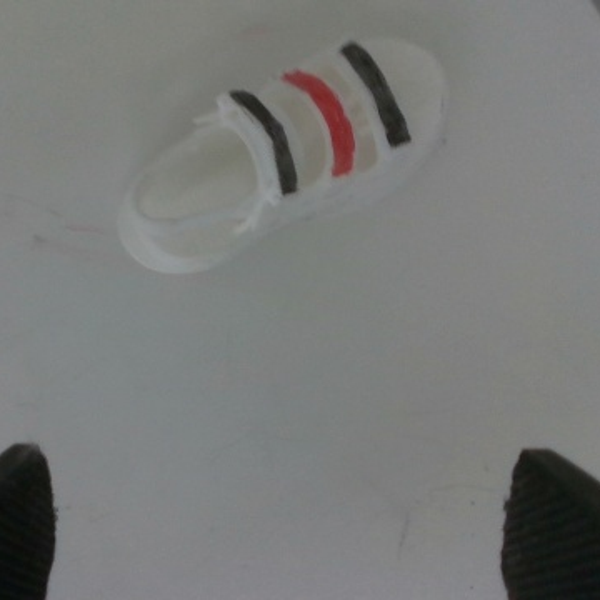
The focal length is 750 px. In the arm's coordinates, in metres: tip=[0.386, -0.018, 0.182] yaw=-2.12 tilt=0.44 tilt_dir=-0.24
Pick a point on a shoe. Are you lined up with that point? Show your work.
Shoe: pixel (277, 150)
Going straight down, the gripper lands at: (320, 409)
Gap right in the image ≈ -0.012 m
Gap up in the image ≈ 0.088 m
Image right, in the arm's axes = (cos(yaw), sin(yaw)) = (cos(-2.12), sin(-2.12)) = (-0.522, -0.853)
Image up, in the arm's axes = (-sin(yaw), cos(yaw)) = (0.853, -0.522)
Move = gap right × image right + gap up × image up = -0.012 × (-0.522, -0.853) + 0.088 × (0.853, -0.522) = (0.081, -0.036) m
Goal = tip + move = (0.386, -0.018) + (0.081, -0.036) = (0.467, -0.054) m
Distance to move = √(0.081² + (-0.036)²) = 0.089 m
Lined up (within 0.02 m)? 0.089 ≥ 0.02, so no
